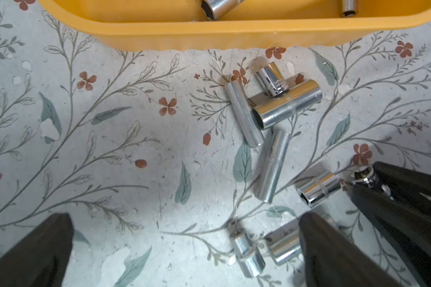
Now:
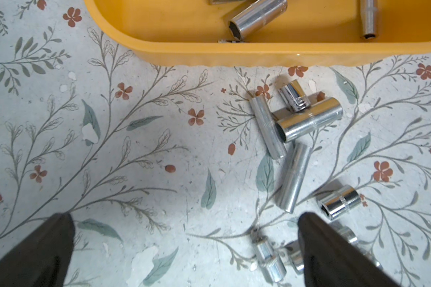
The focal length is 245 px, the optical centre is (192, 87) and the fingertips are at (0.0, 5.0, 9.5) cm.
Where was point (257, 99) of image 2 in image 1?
[232, 84]
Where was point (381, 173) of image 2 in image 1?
[360, 156]
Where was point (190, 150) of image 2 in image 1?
[162, 142]
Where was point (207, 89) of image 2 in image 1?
[179, 75]
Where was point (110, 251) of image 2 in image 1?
[77, 256]
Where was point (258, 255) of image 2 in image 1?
[236, 249]
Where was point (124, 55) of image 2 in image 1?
[85, 40]
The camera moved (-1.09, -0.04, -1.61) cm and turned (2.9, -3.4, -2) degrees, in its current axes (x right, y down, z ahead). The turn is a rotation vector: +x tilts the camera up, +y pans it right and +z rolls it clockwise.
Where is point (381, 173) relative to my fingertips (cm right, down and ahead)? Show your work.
Same point in image 1: (360, 156)
Lens distortion: small
Corrected for the turn = (360, 156) rotated by (-2.9, 3.4, 2) degrees = (382, 180)
Shift in y = 180 − 173 = 7 px, too small to triangulate
Depth ≈ 18.6 cm
Right of the camera ≈ 14.4 cm
Down from the camera ≈ 6.1 cm
From the fingertips = (right, down, depth) − fingertips = (14.4, 6.1, 18.6) − (0.0, 5.0, 9.5) = (14.4, 1.1, 9.1) cm
Between the fingers? no
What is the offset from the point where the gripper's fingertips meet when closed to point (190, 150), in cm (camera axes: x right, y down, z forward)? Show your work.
Same point in image 1: (162, 142)
Lens distortion: small
Corrected for the turn = (162, 142) rotated by (-2.9, 3.4, 2) degrees = (174, 154)
Shift in x = 174 − 190 = -16 px
Pixels from centre = 174 − 192 = -18 px
Depth = (focal length × move right − pixels from centre × move ahead) / shift = (245 × (-1.09) − (-18) × (-1.61)) / (-16) = (-267.05 − 28.98) / (-16) = -296.03 / (-16) = 18.5 cm
Right of the camera ≈ -0.2 cm
Down from the camera ≈ 4.4 cm
From the fingertips = (right, down, depth) − fingertips = (-0.2, 4.4, 18.5) − (0.0, 5.0, 9.5) = (-0.2, -0.6, 9.0) cm
Between the fingers? no
